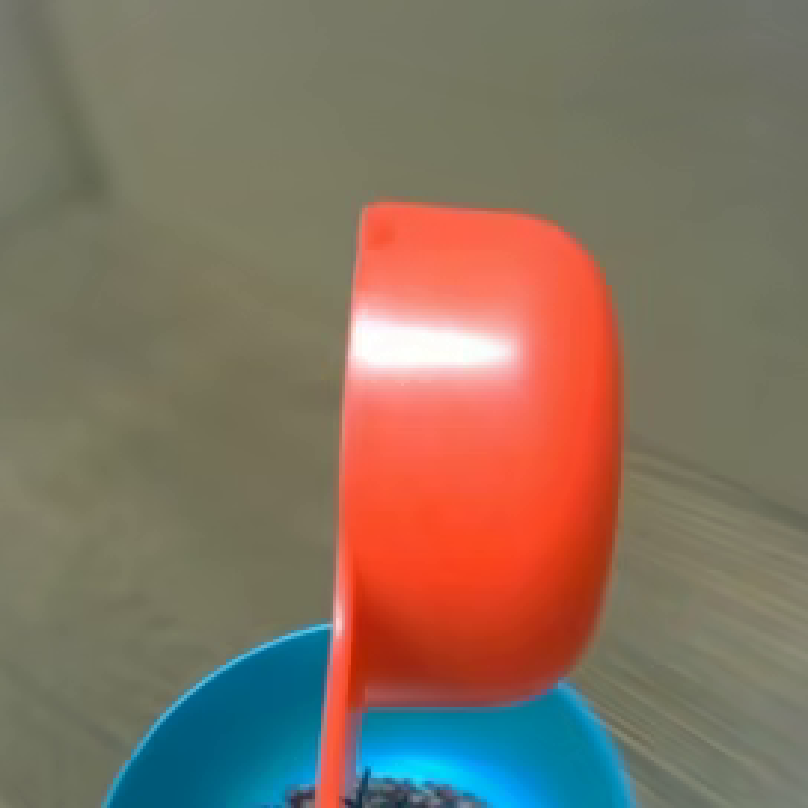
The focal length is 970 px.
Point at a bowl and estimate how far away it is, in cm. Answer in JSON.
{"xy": [221, 758], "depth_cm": 35.3}
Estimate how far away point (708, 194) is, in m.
0.414
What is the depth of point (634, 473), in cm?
53.2
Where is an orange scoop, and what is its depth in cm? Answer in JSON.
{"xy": [482, 340], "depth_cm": 9.4}
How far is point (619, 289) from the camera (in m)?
0.488
